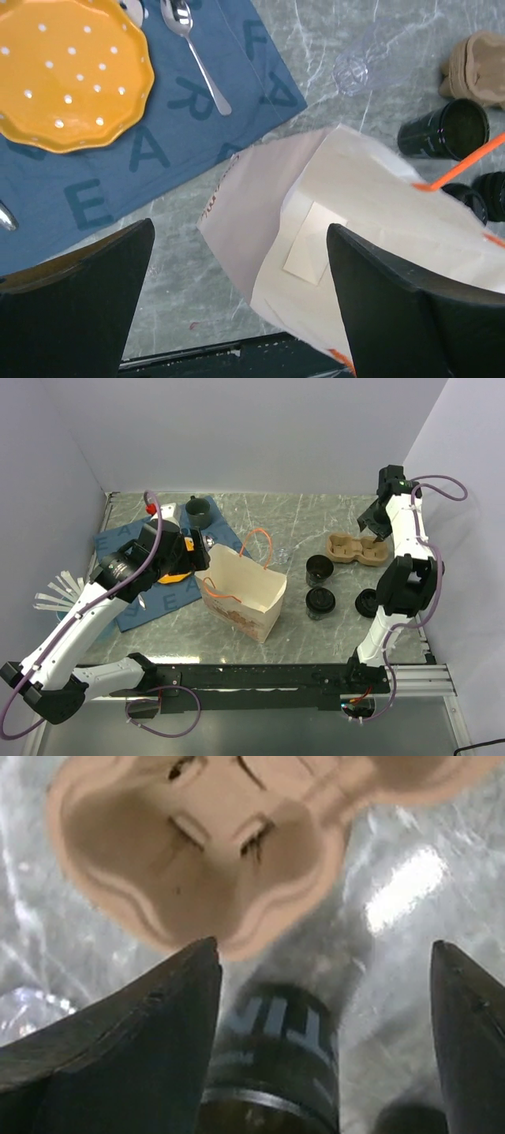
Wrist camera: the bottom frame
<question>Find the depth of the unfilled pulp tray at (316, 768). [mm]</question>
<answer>Roughly 227 mm.</answer>
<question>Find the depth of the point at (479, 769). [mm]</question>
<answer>Roughly 213 mm.</answer>
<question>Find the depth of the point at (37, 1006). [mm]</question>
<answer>Roughly 414 mm.</answer>
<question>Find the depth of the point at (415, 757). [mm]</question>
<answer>Roughly 229 mm.</answer>
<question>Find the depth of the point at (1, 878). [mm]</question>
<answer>Roughly 368 mm.</answer>
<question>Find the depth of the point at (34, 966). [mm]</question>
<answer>Roughly 398 mm.</answer>
